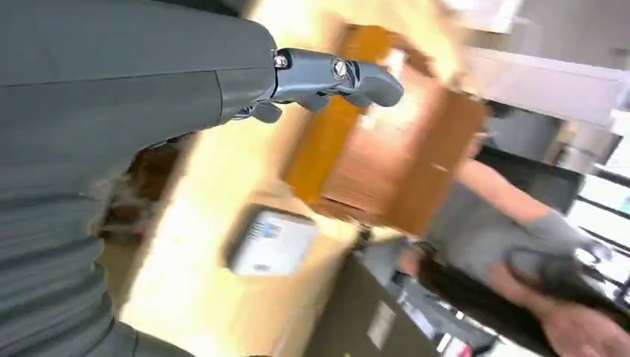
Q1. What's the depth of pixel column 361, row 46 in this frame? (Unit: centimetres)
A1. 38.2

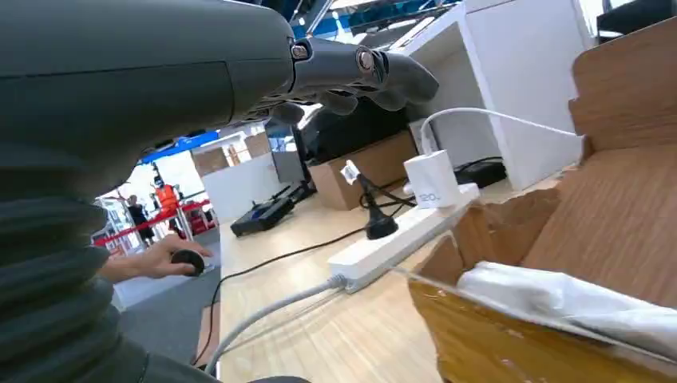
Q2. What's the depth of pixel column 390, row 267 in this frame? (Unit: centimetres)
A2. 36.5

